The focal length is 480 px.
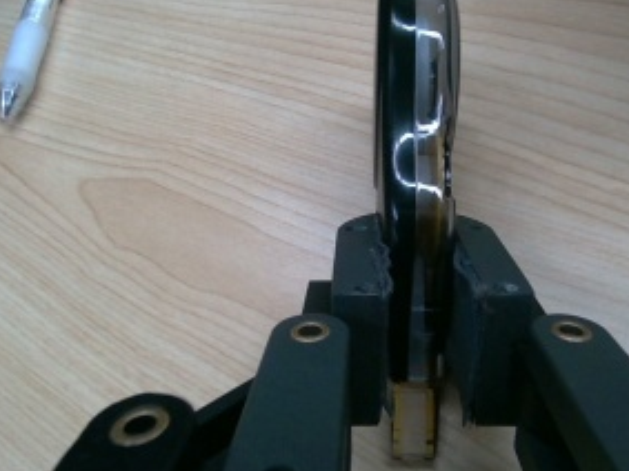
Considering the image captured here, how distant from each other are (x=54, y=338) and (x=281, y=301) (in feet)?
0.20

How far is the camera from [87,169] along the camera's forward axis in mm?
168

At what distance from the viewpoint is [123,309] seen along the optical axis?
134mm

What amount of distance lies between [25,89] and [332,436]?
0.642 ft

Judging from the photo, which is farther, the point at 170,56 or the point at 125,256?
the point at 170,56

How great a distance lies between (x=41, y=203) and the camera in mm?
165

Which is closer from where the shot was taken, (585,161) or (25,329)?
(585,161)

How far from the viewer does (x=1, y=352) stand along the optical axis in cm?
13.8

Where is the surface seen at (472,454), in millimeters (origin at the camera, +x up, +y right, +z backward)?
(-36, 26, -77)

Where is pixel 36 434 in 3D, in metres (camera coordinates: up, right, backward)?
(-0.047, -0.064, -0.122)

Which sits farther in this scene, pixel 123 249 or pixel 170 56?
pixel 170 56

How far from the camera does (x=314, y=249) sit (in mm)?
126

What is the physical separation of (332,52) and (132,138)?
74 millimetres

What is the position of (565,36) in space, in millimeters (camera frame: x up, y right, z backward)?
(62, 78, -140)

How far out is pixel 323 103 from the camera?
15.4 cm

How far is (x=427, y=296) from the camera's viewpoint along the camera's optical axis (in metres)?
0.08

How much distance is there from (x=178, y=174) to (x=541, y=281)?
109mm

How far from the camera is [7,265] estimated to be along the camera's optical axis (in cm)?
15.5

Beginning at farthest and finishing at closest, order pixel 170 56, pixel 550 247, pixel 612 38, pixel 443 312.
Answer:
pixel 170 56, pixel 612 38, pixel 550 247, pixel 443 312

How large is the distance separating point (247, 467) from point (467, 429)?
4.3 cm

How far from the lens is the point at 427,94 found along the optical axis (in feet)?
0.26

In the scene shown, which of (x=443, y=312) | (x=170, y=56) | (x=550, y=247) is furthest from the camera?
(x=170, y=56)

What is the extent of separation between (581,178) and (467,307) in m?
0.06
